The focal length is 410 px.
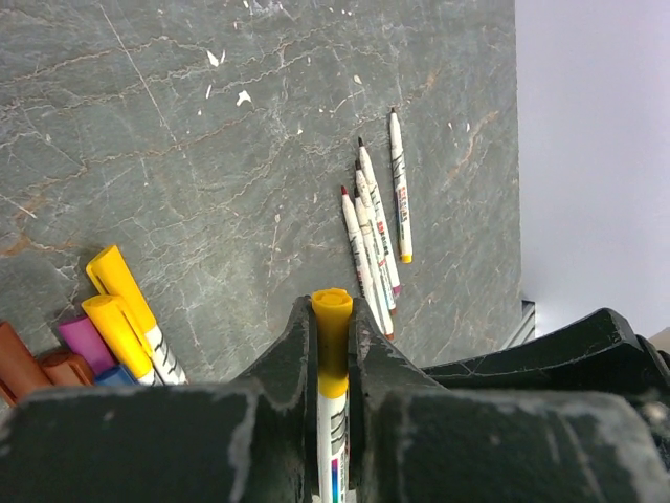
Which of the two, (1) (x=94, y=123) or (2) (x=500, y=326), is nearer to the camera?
(1) (x=94, y=123)

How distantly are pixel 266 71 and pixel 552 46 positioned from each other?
52.0 centimetres

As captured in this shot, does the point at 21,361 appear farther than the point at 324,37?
No

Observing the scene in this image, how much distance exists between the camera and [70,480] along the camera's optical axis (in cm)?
2.9

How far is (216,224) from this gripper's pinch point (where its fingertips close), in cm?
10.5

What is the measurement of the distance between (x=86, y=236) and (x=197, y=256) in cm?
5.4

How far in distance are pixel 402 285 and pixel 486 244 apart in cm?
20.9

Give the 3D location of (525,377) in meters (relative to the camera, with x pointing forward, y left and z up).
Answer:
(0.169, -0.077, -0.053)

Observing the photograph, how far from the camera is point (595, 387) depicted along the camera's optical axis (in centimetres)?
16.3

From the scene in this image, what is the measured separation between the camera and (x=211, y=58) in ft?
0.703

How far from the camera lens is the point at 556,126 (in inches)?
23.97

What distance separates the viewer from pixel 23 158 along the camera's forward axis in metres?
0.156

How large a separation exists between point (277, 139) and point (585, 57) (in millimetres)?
528

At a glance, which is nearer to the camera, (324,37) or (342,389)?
(342,389)

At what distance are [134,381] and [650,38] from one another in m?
0.676

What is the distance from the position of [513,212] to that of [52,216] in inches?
23.18

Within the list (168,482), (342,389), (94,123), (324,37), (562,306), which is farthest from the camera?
(562,306)

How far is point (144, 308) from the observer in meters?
0.185

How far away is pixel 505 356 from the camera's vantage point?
0.179 m

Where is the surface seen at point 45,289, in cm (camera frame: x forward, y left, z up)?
(16.4, 12.0, -1.6)

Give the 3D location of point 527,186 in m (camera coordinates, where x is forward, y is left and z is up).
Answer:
(0.660, -0.301, 0.105)

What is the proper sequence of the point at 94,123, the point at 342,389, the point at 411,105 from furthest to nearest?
the point at 411,105
the point at 94,123
the point at 342,389

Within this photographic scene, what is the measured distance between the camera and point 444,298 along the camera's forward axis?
448mm

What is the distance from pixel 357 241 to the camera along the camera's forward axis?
0.308 meters

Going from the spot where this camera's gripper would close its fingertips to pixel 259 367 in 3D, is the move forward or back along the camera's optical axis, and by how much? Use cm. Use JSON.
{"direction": "back", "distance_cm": 6.5}

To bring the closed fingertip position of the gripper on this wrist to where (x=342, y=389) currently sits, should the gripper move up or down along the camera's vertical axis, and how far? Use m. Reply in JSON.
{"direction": "down", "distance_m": 0.028}

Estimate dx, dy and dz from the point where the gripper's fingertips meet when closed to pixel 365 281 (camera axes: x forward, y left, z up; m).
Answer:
(0.171, -0.021, -0.005)
